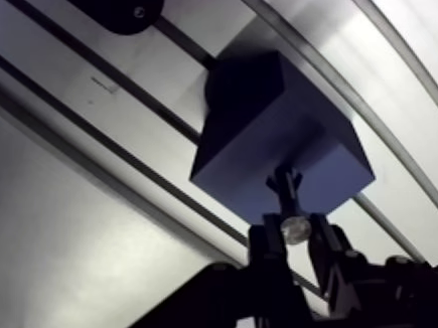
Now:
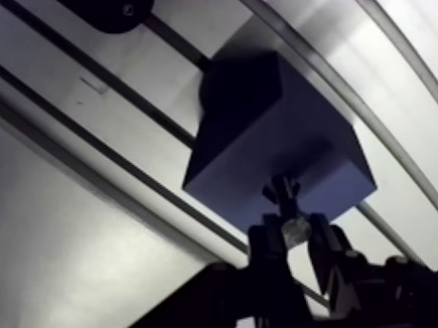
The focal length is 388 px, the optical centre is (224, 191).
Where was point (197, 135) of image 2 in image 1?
[203, 131]
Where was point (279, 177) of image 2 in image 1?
[282, 171]
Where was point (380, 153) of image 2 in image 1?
[379, 150]
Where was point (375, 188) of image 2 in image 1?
[373, 179]
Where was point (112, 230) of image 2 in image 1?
[120, 227]
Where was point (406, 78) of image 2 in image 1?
[403, 77]
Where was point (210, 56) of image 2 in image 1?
[216, 56]
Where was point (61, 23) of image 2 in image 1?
[73, 24]
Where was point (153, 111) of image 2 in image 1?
[161, 109]
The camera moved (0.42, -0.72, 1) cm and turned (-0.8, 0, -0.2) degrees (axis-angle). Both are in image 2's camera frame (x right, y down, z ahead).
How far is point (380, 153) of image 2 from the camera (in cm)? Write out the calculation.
In image 1: (379, 150)
Lens distortion: too large to triangulate
Depth by eye ≈ 26.1 cm
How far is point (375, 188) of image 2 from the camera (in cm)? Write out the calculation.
In image 1: (373, 179)
Lens distortion: too large to triangulate
Depth by eye ≈ 19.7 cm
